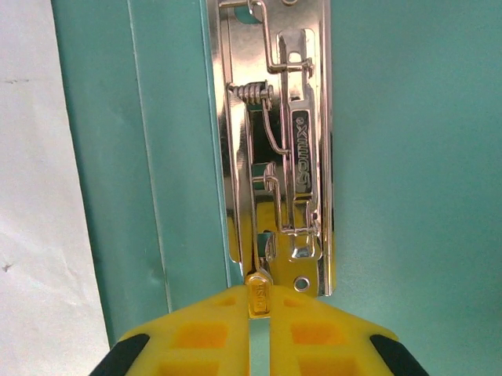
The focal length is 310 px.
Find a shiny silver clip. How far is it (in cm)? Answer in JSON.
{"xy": [271, 62], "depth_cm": 8.0}
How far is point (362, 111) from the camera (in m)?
0.093
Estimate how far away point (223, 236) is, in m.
0.092
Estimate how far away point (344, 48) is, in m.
0.090
